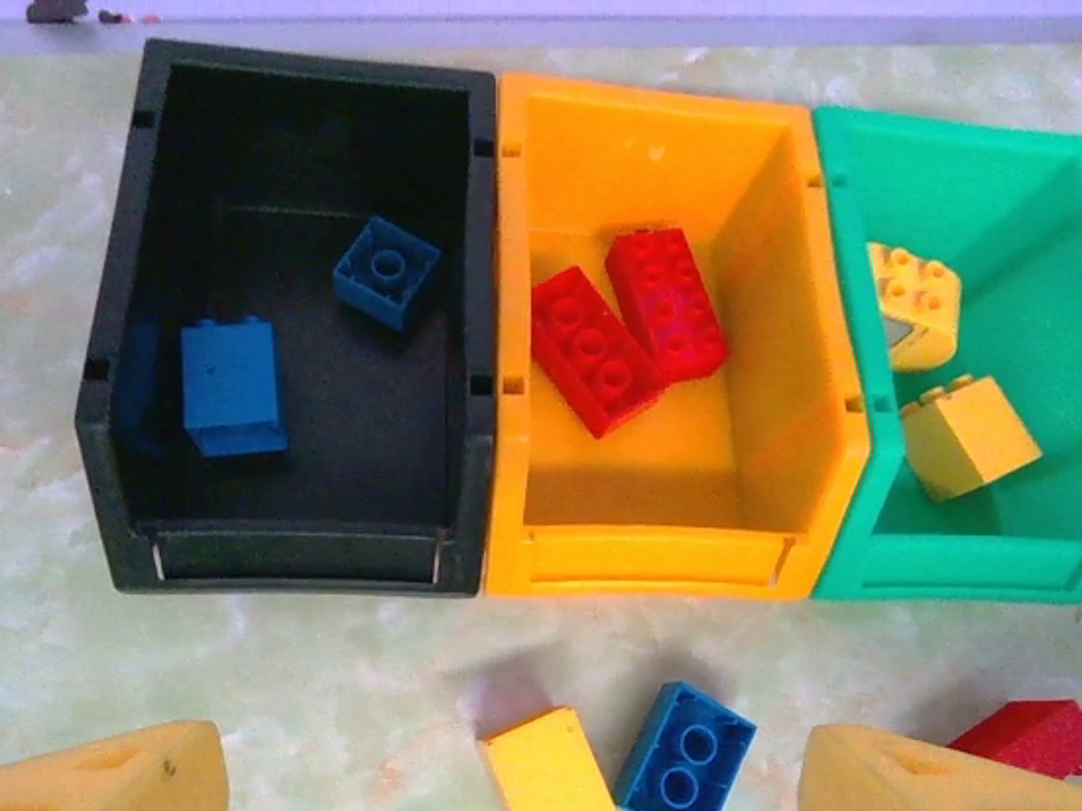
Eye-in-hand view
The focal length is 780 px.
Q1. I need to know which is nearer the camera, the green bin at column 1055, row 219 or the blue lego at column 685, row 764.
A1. Going with the blue lego.

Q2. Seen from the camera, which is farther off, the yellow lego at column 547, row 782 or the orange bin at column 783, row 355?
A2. The orange bin, I'd say.

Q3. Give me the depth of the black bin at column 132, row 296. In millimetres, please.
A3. I'd estimate 233 mm.

